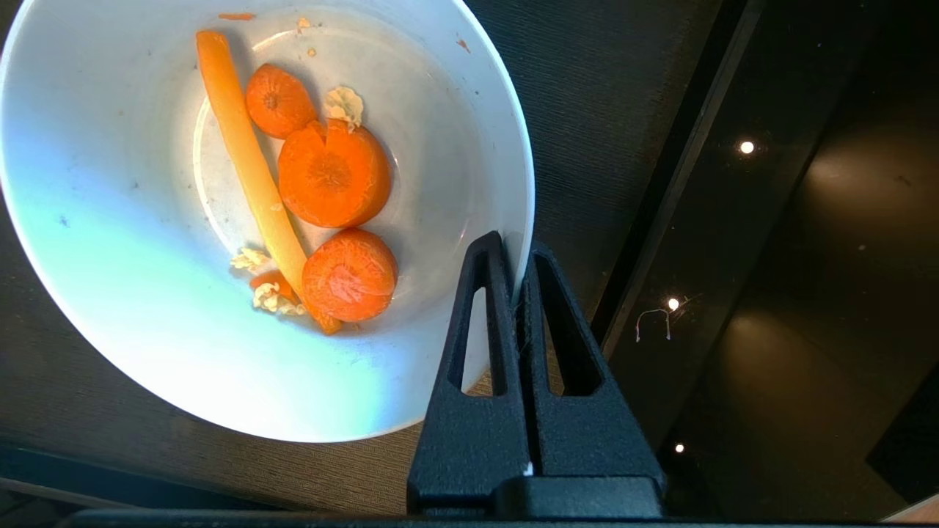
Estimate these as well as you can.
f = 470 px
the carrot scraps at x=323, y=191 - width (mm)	34
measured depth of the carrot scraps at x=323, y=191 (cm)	14.3
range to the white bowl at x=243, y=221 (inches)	6.1
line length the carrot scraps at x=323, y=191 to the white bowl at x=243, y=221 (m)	0.032
